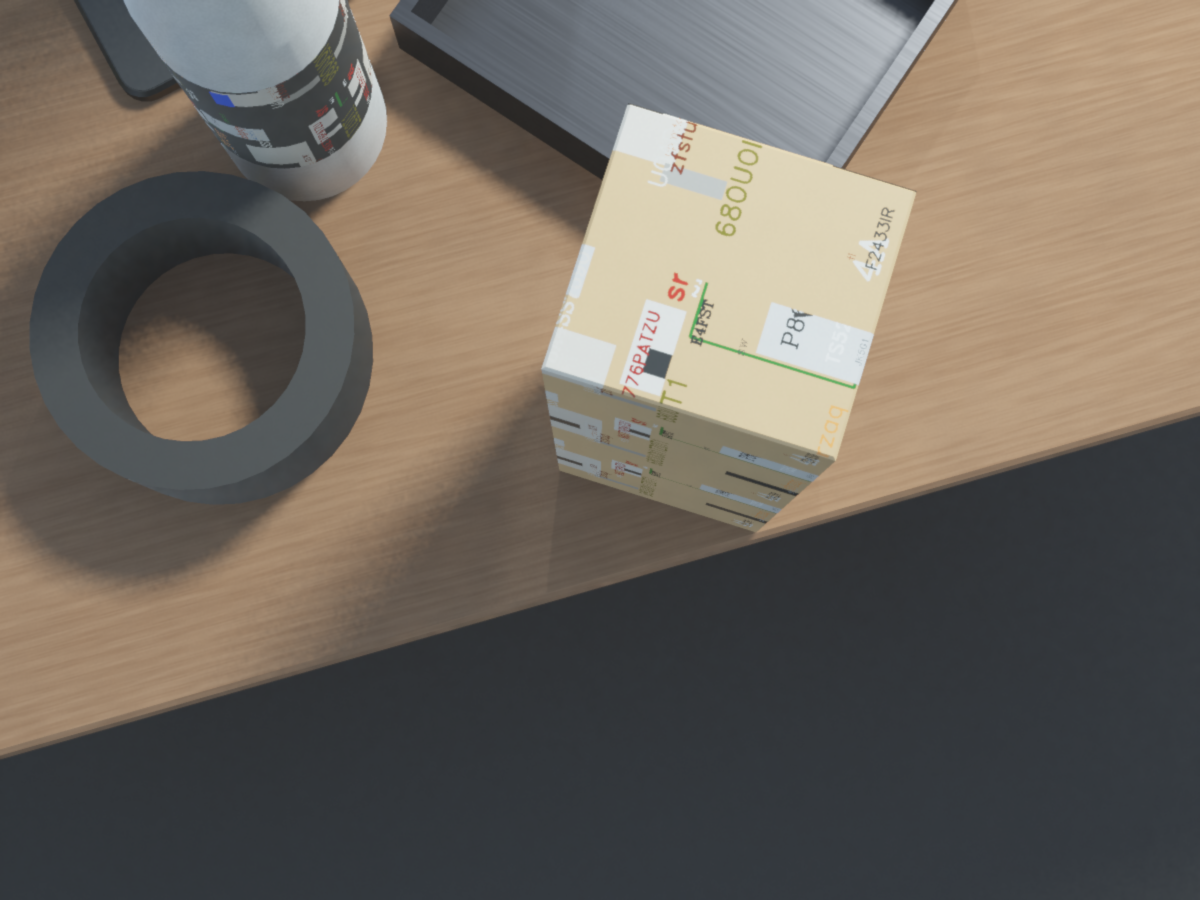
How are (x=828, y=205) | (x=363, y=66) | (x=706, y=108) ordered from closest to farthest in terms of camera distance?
(x=828, y=205) < (x=363, y=66) < (x=706, y=108)

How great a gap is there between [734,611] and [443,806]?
294mm

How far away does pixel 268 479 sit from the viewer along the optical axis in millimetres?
568

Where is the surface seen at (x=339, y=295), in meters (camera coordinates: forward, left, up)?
(0.559, 0.087, 0.052)

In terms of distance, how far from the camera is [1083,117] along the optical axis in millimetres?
618

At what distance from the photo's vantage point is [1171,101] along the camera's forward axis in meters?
0.619

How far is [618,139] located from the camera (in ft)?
1.340

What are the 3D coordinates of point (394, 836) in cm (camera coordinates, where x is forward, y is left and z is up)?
(139.4, 17.1, -32.2)

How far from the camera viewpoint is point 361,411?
60.2cm

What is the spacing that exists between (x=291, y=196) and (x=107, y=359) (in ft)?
0.289

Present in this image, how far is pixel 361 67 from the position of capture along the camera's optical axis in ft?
1.810

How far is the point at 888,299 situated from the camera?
608mm

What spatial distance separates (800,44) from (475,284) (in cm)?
15.0

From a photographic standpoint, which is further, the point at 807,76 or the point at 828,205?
the point at 807,76

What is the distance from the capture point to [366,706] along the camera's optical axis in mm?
1409

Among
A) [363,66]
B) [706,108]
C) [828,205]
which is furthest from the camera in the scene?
[706,108]

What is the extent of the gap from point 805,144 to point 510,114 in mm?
109

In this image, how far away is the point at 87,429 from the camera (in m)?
0.553

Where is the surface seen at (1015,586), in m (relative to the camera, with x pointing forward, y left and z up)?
(1.423, -0.354, -0.116)

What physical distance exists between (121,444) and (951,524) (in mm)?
993

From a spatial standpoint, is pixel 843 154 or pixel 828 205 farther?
pixel 843 154

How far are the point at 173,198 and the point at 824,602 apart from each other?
94.5 cm
